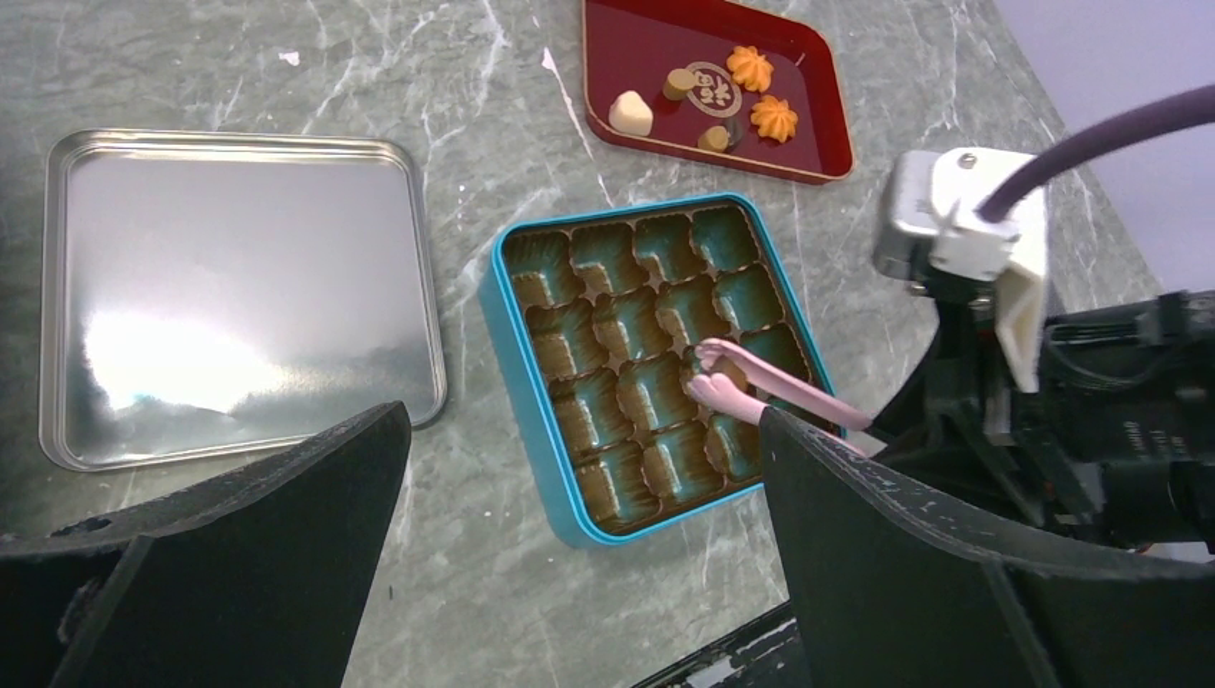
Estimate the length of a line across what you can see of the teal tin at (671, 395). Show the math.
True size ≈ 18.3 cm
Edge pixels: (612, 209), (707, 507)
Size in the image = sqrt((707 - 612)^2 + (507 - 209)^2) = 313 px
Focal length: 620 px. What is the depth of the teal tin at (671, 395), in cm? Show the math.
Depth = focal length * true size / size in the image = 620 * 18.3 / 313 = 36.2 cm
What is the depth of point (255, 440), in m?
0.320
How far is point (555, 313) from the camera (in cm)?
37.7
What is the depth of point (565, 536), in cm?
34.6
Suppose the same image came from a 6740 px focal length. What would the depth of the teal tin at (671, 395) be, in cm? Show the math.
Depth = focal length * true size / size in the image = 6740 * 18.3 / 313 = 394.1 cm
